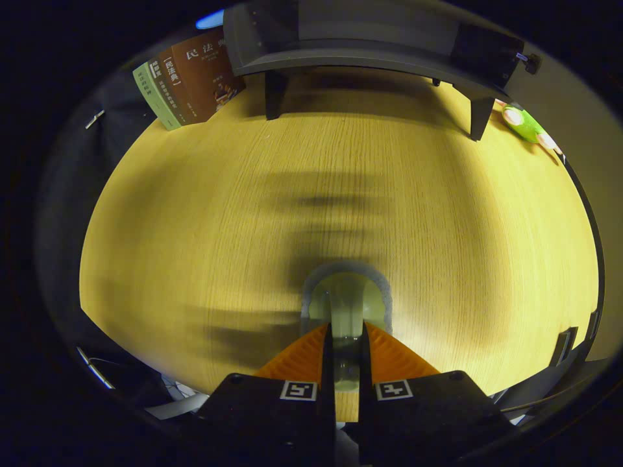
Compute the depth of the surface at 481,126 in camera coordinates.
8.2 in
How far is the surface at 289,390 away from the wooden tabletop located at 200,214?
9.3 in
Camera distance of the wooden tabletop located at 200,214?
9.4 in
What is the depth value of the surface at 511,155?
8.3 in
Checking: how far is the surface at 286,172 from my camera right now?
9.4 in
